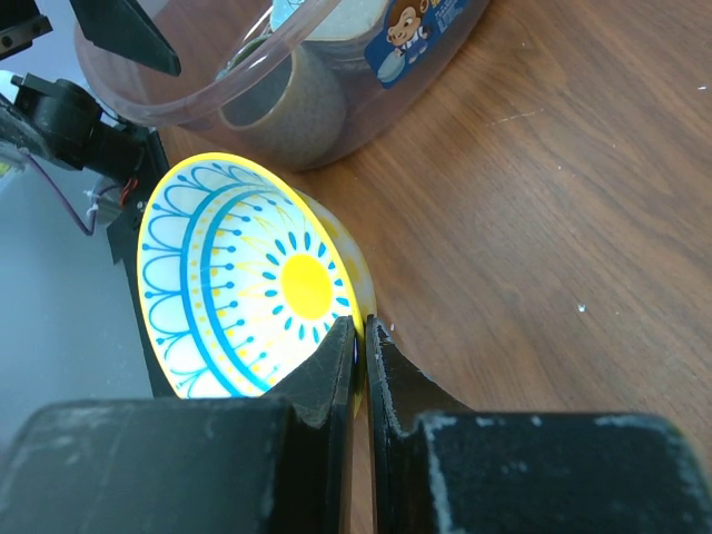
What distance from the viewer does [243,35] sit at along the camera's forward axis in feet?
1.755

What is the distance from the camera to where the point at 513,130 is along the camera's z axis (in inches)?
13.60

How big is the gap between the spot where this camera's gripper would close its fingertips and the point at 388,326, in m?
0.212

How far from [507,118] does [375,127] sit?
116mm

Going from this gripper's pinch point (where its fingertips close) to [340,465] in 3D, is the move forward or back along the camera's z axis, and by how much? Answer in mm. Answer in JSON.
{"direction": "back", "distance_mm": 87}

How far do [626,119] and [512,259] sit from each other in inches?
4.94

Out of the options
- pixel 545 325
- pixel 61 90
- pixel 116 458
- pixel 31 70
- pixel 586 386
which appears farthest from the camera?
pixel 31 70

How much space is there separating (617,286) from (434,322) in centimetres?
12.9

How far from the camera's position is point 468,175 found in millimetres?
356

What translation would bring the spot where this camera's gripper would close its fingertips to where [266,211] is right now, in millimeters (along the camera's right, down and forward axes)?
(-41, -44, 37)

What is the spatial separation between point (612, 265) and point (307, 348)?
0.701 ft

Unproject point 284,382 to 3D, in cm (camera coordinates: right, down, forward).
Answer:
(-1.6, 2.2, 8.9)

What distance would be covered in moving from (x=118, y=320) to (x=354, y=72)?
41.8 cm

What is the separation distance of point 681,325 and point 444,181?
195 mm

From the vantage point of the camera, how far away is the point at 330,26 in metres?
0.282

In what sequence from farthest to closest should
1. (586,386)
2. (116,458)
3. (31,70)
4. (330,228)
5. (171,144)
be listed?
(31,70) > (171,144) > (586,386) > (330,228) > (116,458)

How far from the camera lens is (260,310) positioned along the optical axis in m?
0.207

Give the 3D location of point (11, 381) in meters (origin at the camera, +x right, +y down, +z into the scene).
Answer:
(-0.509, 0.154, 0.623)

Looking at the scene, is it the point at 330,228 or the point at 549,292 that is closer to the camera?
the point at 330,228

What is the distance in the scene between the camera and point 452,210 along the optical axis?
0.355 m

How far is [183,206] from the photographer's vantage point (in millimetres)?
182

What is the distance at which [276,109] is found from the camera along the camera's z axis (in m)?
0.329

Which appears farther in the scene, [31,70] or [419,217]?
[31,70]

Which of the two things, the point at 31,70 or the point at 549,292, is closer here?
the point at 549,292

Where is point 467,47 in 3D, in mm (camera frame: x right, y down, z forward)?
(91, -201, 385)

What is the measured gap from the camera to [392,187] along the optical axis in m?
0.389

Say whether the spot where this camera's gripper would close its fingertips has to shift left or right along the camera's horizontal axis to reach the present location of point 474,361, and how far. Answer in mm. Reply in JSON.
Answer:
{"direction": "right", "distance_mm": 81}
